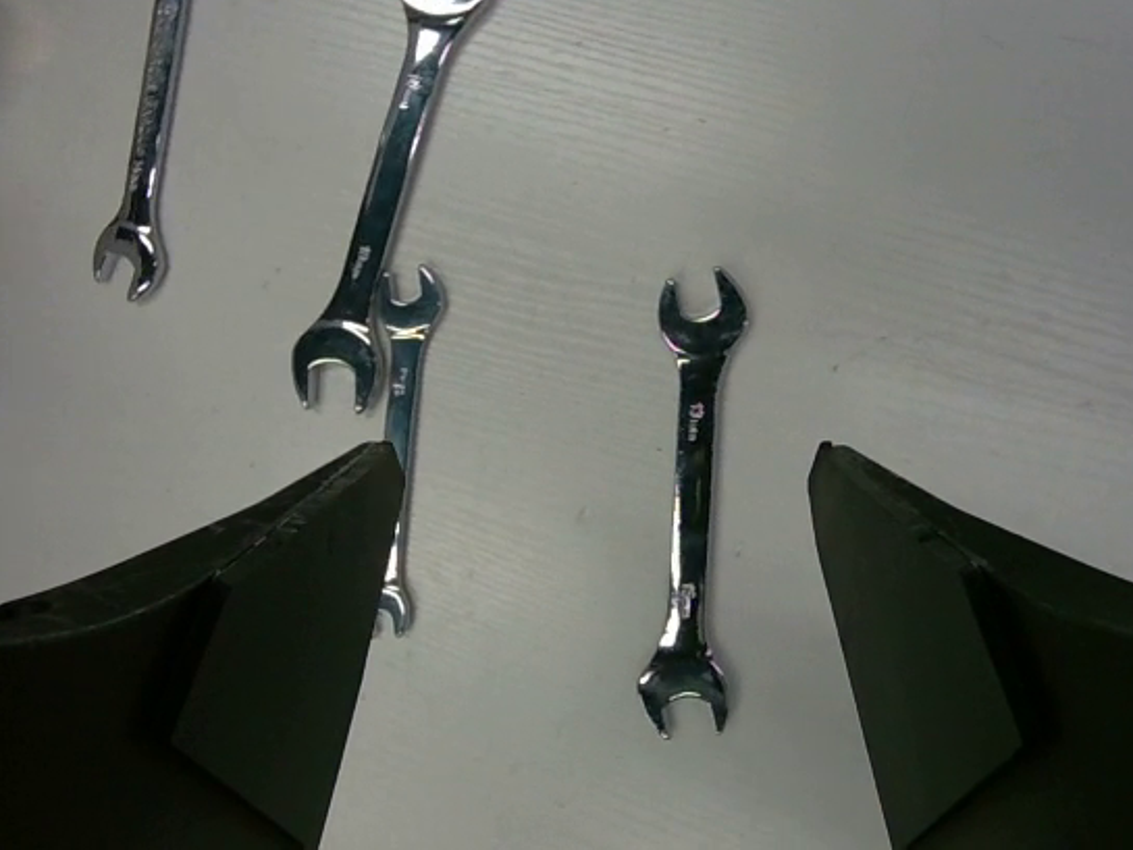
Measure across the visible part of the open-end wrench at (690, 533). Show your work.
True size ≈ 12.8 cm
Endpoints: (682, 698), (702, 318)
Size in the image = √((702 − 682)² + (698 − 318)²) = 381 px
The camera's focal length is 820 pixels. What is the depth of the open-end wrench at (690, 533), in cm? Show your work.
Distance = focal length × true size / size in the image = 820 × 12.8 / 381 = 27.5 cm
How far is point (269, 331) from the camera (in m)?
0.302
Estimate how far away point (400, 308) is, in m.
0.288
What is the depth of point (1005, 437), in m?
0.251
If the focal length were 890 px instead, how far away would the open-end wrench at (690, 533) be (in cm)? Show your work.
Distance = focal length × true size / size in the image = 890 × 12.8 / 381 = 29.9 cm
